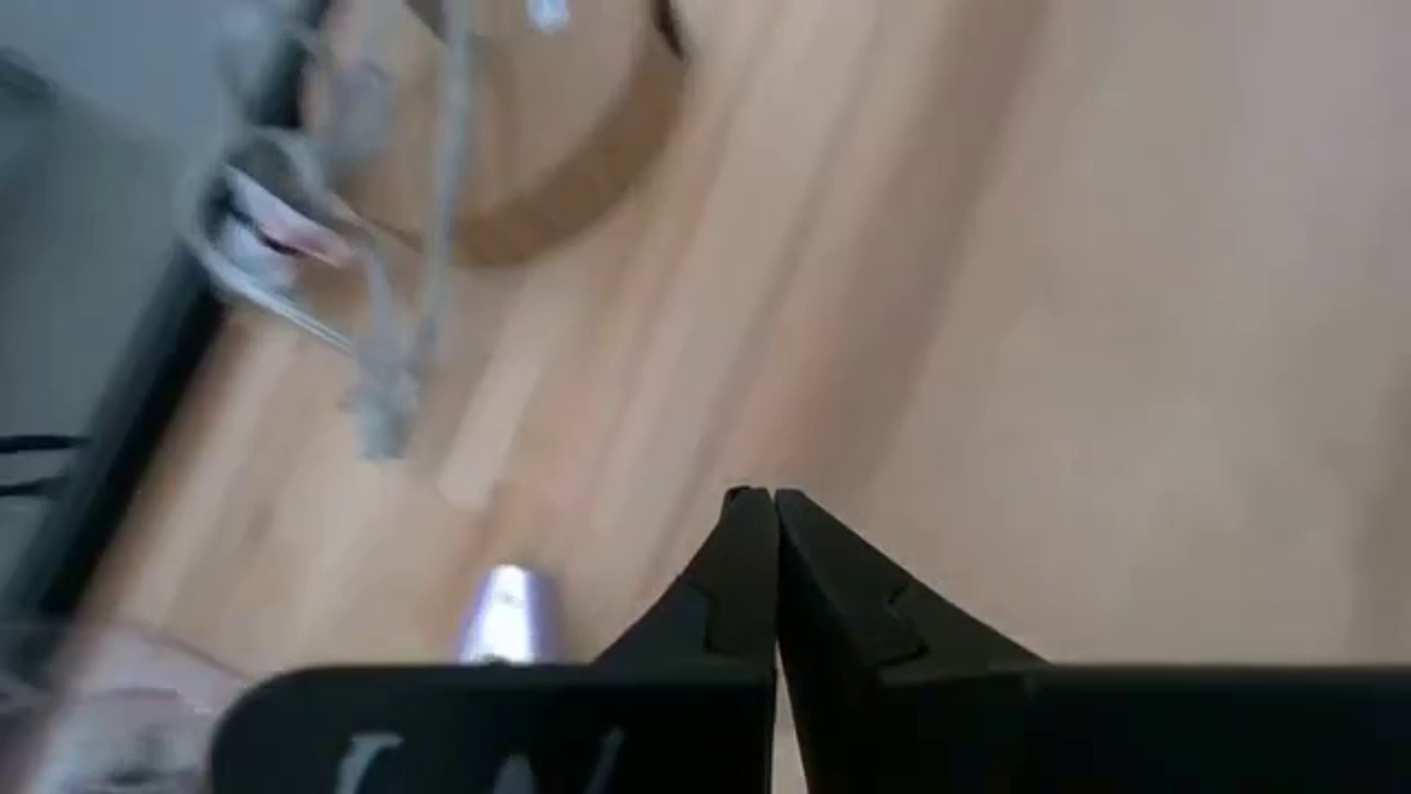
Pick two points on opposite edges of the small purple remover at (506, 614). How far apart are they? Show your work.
Actual size ≈ 2.8 cm
Opposite edges: (468, 614), (558, 614)
Apparent size = 558 - 468 = 90 px
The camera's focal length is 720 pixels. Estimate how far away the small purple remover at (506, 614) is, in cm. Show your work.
Depth = focal length * actual size / apparent size = 720 * 2.8 / 90 = 22.4 cm
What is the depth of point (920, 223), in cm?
22.2
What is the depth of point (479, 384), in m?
0.255
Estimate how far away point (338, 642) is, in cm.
24.5
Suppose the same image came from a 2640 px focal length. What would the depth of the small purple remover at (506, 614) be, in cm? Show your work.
Depth = focal length * actual size / apparent size = 2640 * 2.8 / 90 = 82.1 cm
